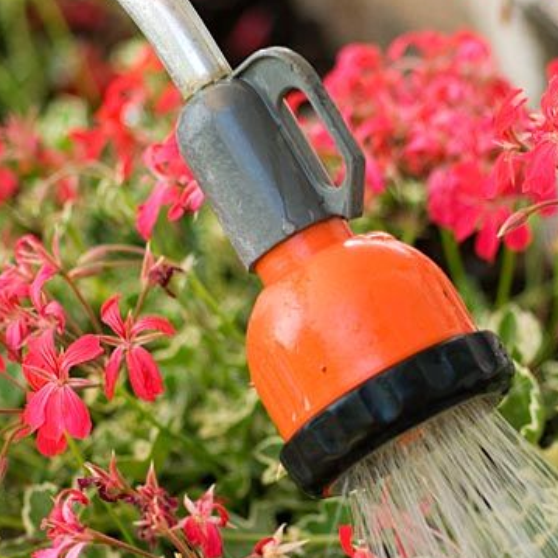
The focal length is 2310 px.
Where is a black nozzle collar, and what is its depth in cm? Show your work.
Pixel: (394, 404)
Edges: (285, 467), (502, 345)
Apparent size = sqrt((502 - 285)^2 + (467 - 345)^2) = 249 px
Physical size: about 5.9 cm
Distance = focal length * physical size / apparent size = 2310 * 5.9 / 249 = 54.7 cm
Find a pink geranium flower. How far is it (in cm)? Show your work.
Pixel: (56, 390)
Edges: (52, 333), (52, 454)
Apparent size = 454 - 333 = 121 px
Physical size: about 3.2 cm
Distance = focal length * physical size / apparent size = 2310 * 3.2 / 121 = 61.1 cm
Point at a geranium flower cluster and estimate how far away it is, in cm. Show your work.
Pixel: (151, 530)
Edges: (45, 521), (303, 543)
Apparent size = sqrt((303 - 45)^2 + (543 - 521)^2) = 259 px
Physical size: about 6.9 cm
Distance = focal length * physical size / apparent size = 2310 * 6.9 / 259 = 61.5 cm
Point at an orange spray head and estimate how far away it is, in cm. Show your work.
Pixel: (327, 280)
Edges: (233, 78), (401, 432)
Apparent size = sqrt((401 - 233)^2 + (432 - 78)^2) = 392 px
Physical size: about 9.4 cm
Distance = focal length * physical size / apparent size = 2310 * 9.4 / 392 = 55.4 cm
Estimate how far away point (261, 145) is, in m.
0.561
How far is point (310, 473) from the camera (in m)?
0.554
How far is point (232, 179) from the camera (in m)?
0.565
